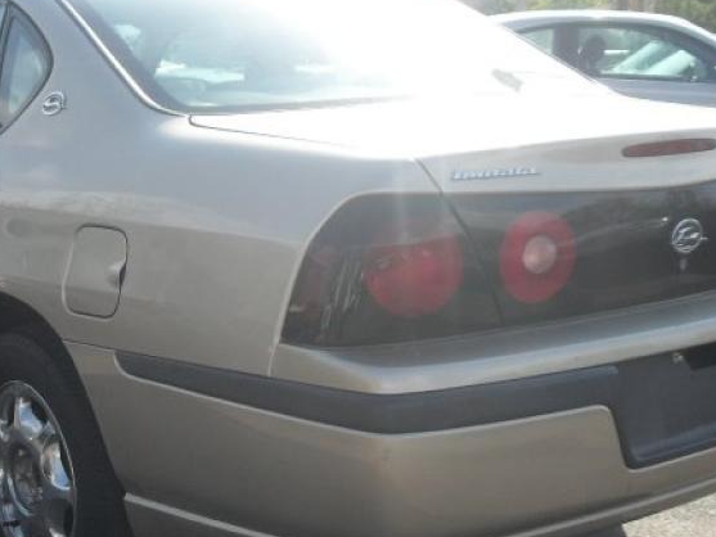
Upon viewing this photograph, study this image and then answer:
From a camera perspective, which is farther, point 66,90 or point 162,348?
point 66,90

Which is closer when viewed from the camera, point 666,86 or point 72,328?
point 72,328

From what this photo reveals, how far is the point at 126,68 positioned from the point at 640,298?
128 cm

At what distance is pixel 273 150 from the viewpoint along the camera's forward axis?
2562 millimetres

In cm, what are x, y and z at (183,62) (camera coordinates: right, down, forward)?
(-42, -50, 313)

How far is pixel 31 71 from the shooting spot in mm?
3202

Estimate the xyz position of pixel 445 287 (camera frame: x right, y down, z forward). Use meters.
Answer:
(0.16, 0.04, 2.42)

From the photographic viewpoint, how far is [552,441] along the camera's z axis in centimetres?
243

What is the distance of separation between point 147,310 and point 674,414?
108cm

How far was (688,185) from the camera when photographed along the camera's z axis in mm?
2736

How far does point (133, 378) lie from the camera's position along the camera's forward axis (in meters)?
2.64

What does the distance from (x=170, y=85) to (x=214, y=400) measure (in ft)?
2.90

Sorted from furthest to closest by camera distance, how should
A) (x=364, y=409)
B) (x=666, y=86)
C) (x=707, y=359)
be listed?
(x=666, y=86)
(x=707, y=359)
(x=364, y=409)

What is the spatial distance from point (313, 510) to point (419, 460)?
0.23m

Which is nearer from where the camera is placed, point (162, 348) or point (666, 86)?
point (162, 348)

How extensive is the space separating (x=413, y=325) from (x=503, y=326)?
0.19m

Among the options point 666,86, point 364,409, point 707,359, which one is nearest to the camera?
point 364,409

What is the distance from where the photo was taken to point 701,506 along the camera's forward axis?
12.9 ft

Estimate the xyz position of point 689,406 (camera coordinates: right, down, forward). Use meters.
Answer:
(0.67, 0.28, 2.68)

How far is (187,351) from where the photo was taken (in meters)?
2.53

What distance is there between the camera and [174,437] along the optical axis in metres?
2.57

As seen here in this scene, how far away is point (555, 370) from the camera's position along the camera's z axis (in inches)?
96.5

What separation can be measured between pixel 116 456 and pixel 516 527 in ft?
2.84
